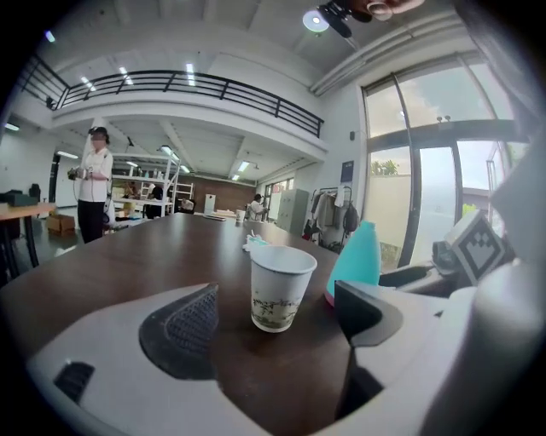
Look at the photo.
Is the container seen at (359, 255) more in the foreground than pixel (198, 123)? yes
Who's farther from the camera here, pixel (172, 203) or pixel (220, 197)? pixel (220, 197)
Please tell me the depth of the cup seen at (279, 288) as seen from the camera. I need it in m. Just the number. 0.11
